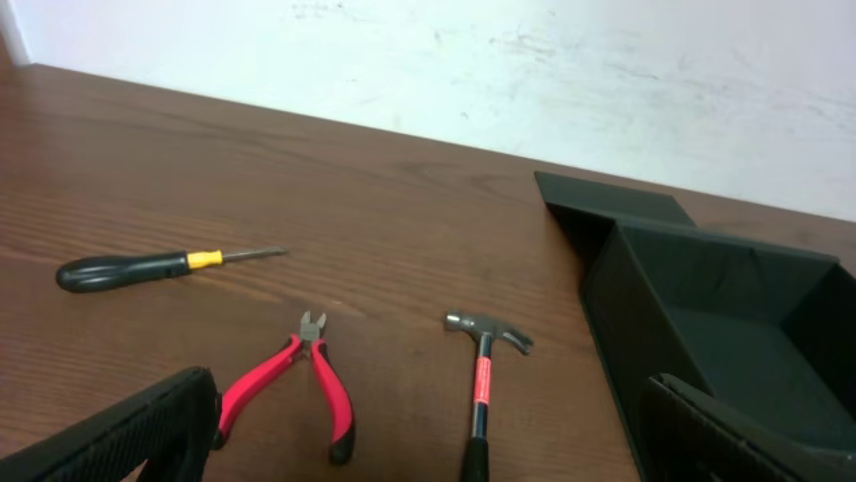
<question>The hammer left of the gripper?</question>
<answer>no</answer>
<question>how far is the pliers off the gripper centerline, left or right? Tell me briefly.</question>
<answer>Around 0.084 m left.</answer>
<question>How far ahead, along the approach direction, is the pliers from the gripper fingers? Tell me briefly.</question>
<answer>It's 0.159 m.</answer>
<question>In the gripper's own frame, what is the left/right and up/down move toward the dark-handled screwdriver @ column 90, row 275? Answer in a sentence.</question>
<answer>It's 0.229 m left and 0.076 m down in the gripper's frame.</answer>
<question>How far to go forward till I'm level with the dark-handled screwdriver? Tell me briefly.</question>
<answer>Around 0.179 m to go.</answer>
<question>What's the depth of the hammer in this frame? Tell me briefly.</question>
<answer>The hammer sits about 0.323 m away.</answer>
